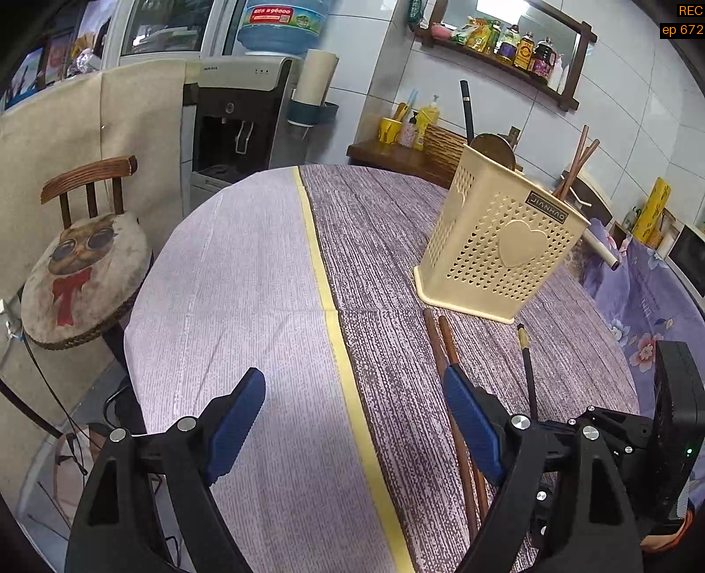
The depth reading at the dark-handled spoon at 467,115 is 7.7 inches.
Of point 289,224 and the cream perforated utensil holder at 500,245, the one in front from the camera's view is the cream perforated utensil holder at 500,245.
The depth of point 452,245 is 8.8 inches.
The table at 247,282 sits 8.7 inches from the camera.
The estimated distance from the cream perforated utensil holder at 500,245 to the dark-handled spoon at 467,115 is 5.0 inches.
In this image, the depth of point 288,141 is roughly 27.9 inches.
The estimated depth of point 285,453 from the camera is 5.3 inches.
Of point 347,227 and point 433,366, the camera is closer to point 433,366.
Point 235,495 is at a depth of 4.2 inches.
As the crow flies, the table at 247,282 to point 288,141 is 26.6 inches.
